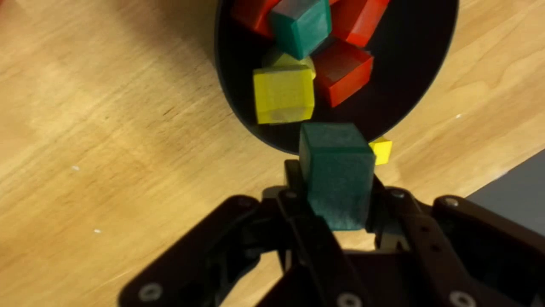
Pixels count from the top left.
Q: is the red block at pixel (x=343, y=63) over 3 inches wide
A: No.
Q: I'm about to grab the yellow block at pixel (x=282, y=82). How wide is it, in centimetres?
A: 4.1 centimetres.
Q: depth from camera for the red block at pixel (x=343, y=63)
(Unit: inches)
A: 9.8 inches.
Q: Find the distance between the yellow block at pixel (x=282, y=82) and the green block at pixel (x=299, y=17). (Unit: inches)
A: 1.7 inches.
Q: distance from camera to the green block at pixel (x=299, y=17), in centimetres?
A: 19.2 centimetres.
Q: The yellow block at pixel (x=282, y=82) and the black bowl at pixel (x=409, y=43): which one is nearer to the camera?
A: The yellow block.
